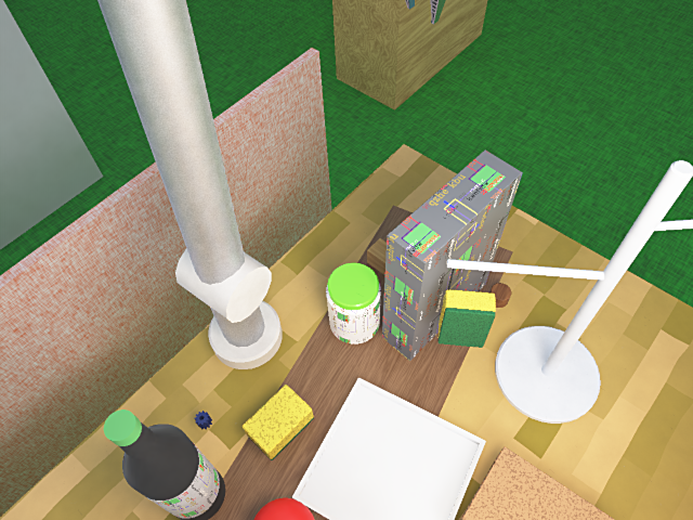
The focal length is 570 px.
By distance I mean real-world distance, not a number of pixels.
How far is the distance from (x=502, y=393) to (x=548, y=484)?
15.0 centimetres

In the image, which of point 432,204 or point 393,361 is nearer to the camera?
point 432,204

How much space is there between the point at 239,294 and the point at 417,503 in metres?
0.37

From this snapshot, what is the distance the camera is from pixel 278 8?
258.7 centimetres

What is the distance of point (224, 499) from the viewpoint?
78.5 cm

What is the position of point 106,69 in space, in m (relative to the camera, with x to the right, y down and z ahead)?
(-0.997, -0.790, 2.380)

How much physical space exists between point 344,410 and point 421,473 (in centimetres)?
13.9

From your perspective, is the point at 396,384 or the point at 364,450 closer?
the point at 364,450

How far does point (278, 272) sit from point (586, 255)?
0.53 m

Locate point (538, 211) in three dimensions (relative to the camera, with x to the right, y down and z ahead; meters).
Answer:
(0.639, -0.160, 1.903)

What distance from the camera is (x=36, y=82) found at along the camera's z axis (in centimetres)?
166.8

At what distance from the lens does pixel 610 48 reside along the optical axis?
7.749ft

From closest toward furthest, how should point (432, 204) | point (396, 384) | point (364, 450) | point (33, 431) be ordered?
point (432, 204)
point (364, 450)
point (396, 384)
point (33, 431)

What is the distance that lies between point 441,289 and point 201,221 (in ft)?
1.10

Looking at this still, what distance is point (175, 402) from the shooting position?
865 millimetres

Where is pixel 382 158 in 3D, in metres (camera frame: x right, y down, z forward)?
(0.130, -0.364, 2.057)

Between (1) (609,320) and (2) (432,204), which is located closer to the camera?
(2) (432,204)

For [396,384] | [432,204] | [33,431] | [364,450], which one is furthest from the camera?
[33,431]

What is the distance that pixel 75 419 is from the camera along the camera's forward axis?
3.888 feet

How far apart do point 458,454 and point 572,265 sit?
1.276 feet

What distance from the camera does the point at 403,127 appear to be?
2.14m

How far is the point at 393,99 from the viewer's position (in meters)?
2.15

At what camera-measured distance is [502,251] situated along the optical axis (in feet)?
3.27
